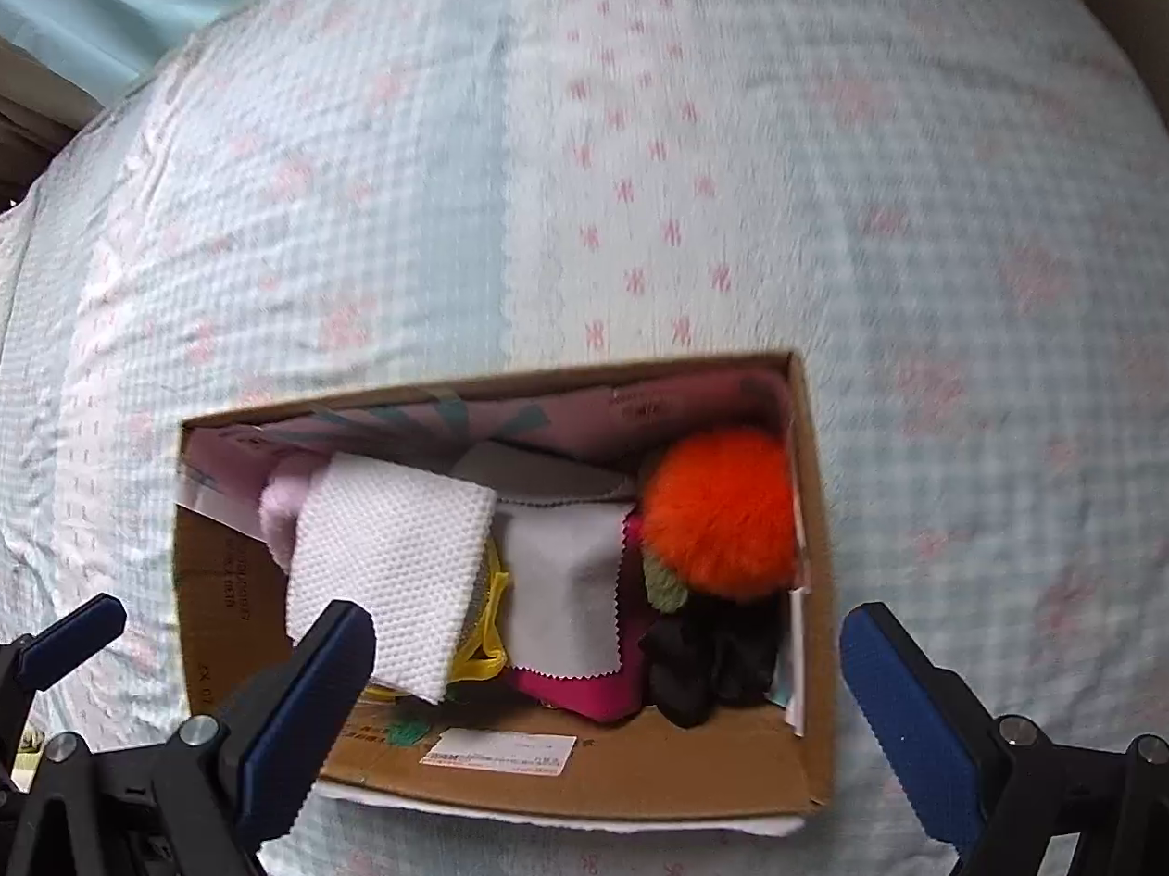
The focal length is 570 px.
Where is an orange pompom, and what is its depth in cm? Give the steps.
Pixel: (717, 500)
Edges: (718, 430), (718, 594)
Span in the image = 594 - 430 = 164 px
Real span ≈ 6.5 cm
Distance = focal length * real span / span in the image = 570 * 6.5 / 164 = 22.6 cm
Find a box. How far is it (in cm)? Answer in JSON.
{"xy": [645, 771], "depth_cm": 19.9}
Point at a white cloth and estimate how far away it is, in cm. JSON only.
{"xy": [387, 537], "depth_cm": 24.0}
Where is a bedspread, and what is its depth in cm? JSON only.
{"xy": [711, 111], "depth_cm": 31.2}
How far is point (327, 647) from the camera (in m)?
0.09
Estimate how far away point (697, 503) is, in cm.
21.5
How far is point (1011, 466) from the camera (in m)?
0.25
